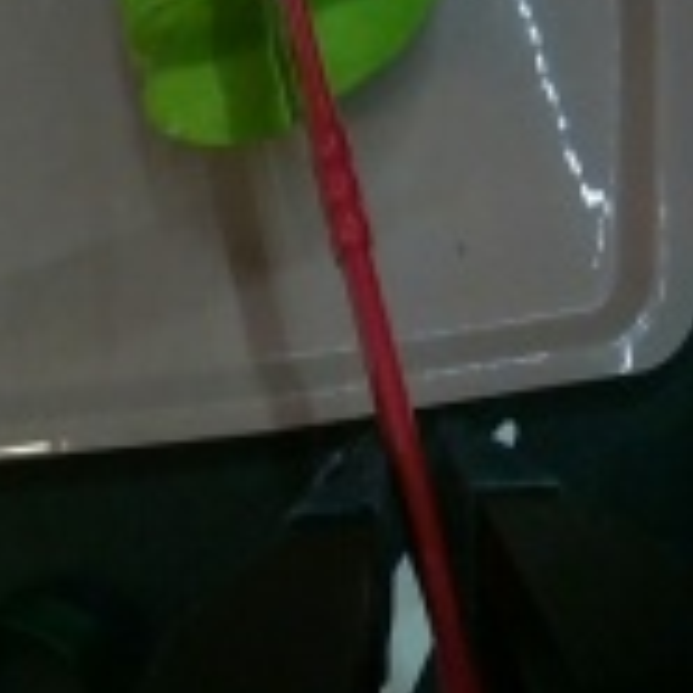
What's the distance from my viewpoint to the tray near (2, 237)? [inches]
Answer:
Around 9.3 in
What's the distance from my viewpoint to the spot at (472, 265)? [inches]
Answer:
Around 8.9 in
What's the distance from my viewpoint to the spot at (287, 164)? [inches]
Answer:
Around 9.1 in
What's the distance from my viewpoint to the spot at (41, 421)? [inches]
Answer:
Around 8.9 in
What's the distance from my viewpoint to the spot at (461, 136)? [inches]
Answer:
Around 9.0 in
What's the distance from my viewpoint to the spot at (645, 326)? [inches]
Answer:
Around 8.5 in
